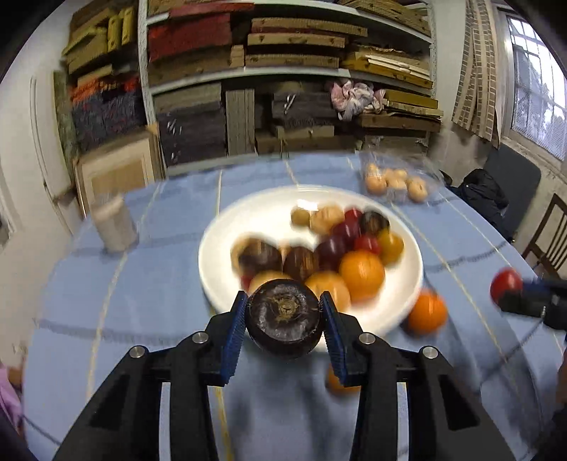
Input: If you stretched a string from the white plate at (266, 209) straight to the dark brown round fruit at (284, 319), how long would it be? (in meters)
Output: Around 0.237 meters
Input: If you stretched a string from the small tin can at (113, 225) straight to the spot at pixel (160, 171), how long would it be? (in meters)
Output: Around 0.992 meters
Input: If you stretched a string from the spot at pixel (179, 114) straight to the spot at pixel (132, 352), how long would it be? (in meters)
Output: Around 1.286 meters
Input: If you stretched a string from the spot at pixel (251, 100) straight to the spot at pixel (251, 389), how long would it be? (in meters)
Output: Around 1.279 meters
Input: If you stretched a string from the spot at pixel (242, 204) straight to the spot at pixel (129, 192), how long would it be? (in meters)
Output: Around 0.382 meters
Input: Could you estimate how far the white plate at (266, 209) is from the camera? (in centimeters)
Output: Around 32.2 centimeters
